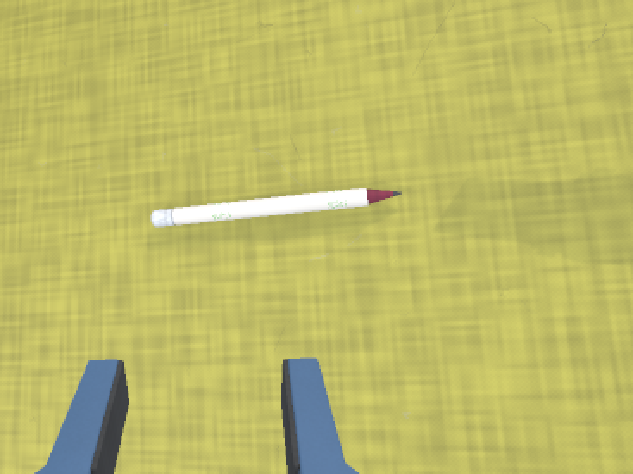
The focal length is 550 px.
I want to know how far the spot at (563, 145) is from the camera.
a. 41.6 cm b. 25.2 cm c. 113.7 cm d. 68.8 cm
b

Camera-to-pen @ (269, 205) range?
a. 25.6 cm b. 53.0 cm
a

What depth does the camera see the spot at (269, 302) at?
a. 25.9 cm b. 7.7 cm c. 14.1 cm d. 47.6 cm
a

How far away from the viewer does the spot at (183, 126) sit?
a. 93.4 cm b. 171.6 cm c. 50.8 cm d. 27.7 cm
d

